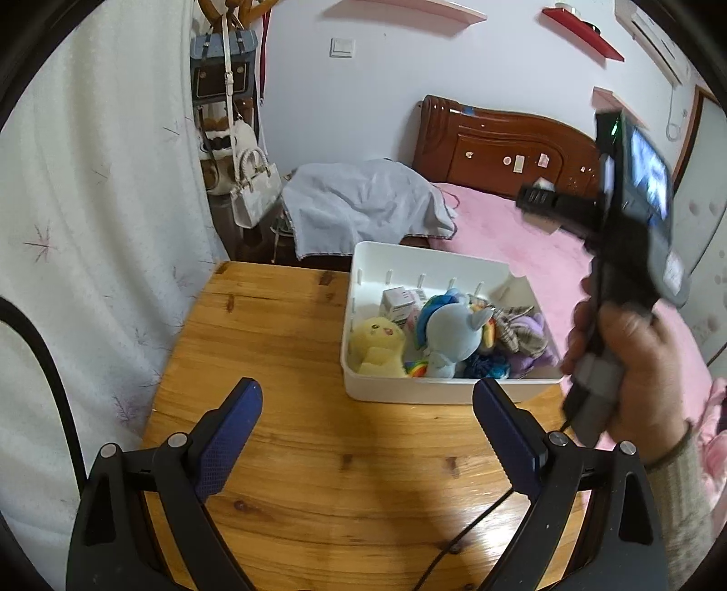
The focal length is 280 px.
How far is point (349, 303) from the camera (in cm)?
35.7
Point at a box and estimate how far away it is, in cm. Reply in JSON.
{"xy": [380, 267], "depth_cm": 48.6}
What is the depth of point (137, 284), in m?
0.400
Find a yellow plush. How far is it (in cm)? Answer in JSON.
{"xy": [377, 341], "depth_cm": 35.9}
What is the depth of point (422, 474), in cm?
29.7
